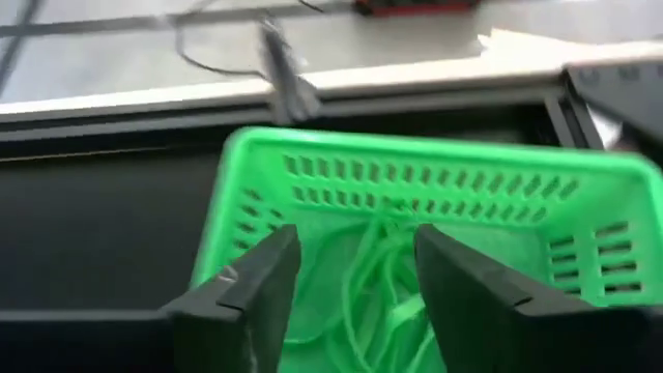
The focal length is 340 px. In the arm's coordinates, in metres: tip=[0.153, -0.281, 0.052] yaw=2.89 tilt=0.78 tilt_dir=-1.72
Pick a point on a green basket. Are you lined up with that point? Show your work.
Green basket: pixel (555, 208)
Spot straight below the gripper: (365, 271)
Gap right in the picture ≈ 0.087 m
Gap up in the picture ≈ 0.026 m
Picture right, in the arm's axes = (cos(yaw), sin(yaw)) = (cos(2.89), sin(2.89)) = (-0.969, 0.249)
Picture up, in the arm's axes = (-sin(yaw), cos(yaw)) = (-0.249, -0.969)
Move = gap right × picture right + gap up × picture up = 0.087 × (-0.969, 0.249) + 0.026 × (-0.249, -0.969) = (-0.091, -0.004) m
Target = tip + move = (0.153, -0.281) + (-0.091, -0.004) = (0.062, -0.285) m
Length of the move = √((-0.091)² + (-0.004)²) = 0.091 m
Lined up (within 0.02 m)? 0.091 ≥ 0.02, so no
